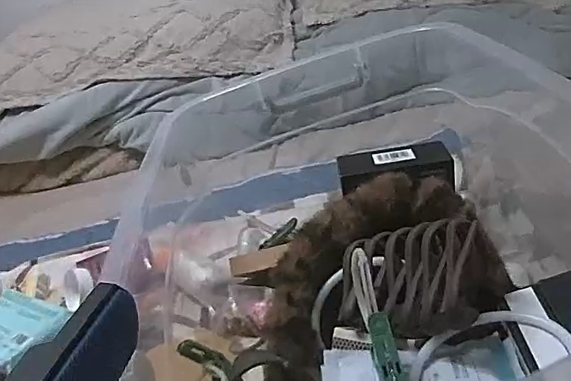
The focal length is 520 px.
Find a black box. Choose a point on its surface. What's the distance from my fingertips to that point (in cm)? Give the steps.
Where the fingertips would meet: pixel (365, 282), depth ≈ 12.9 cm
Black box: pixel (429, 157), depth ≈ 45.8 cm
Ahead = object depth − fingertip depth = 45.8 − 12.9 = 32.9 cm
Right of the fingertips ≈ 5.9 cm
Down from the fingertips ≈ -2.0 cm
Total distance = √(ahead² + right² + down²) = √(32.9² + 5.9² + (-2.0)²) = 33.5 cm
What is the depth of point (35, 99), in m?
0.829
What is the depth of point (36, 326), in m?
0.380
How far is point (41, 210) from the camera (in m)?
0.771
